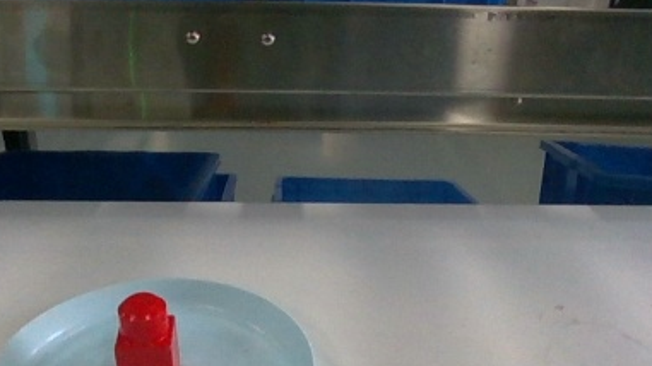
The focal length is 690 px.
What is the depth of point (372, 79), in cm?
53.8
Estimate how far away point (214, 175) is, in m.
1.00
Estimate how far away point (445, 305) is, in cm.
48.8
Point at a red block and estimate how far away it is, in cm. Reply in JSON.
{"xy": [148, 349], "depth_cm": 36.8}
